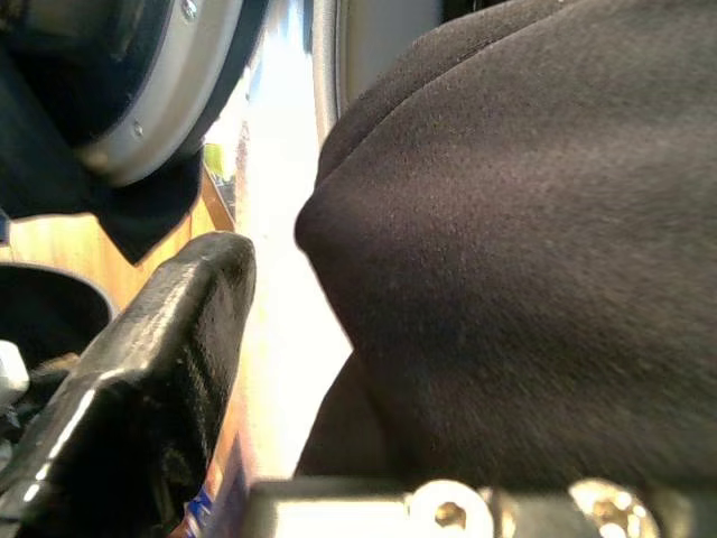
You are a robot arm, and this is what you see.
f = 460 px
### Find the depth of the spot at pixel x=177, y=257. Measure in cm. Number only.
7.8

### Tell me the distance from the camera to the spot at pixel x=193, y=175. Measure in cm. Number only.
31.6

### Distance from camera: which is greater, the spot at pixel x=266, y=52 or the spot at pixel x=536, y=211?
spot at pixel x=266, y=52

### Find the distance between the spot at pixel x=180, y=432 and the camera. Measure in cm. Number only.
6.4

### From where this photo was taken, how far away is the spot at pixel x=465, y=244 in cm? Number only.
6.5

